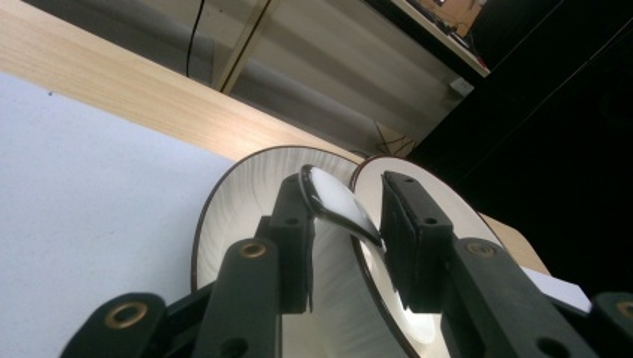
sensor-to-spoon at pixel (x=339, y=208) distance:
8 cm
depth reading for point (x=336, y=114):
198 cm
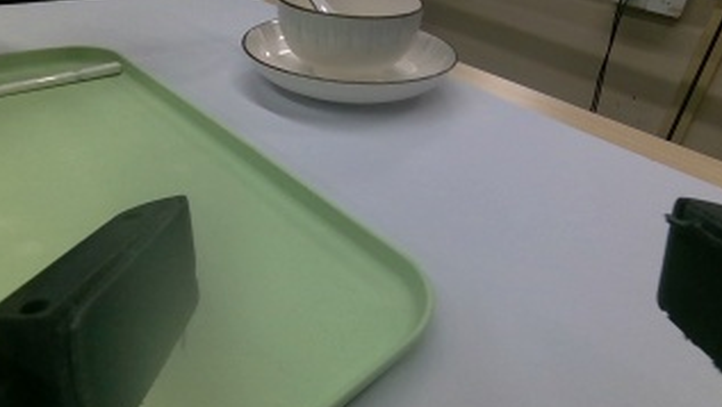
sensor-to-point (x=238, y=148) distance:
30 cm
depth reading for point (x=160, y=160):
30 cm
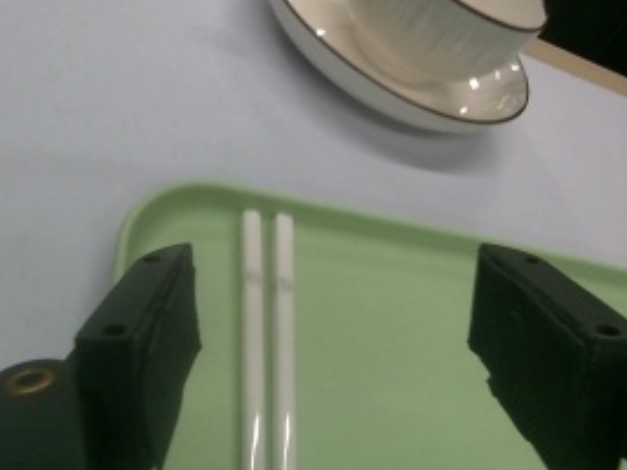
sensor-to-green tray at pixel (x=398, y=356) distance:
19 cm
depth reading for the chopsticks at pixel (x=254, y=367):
16 cm
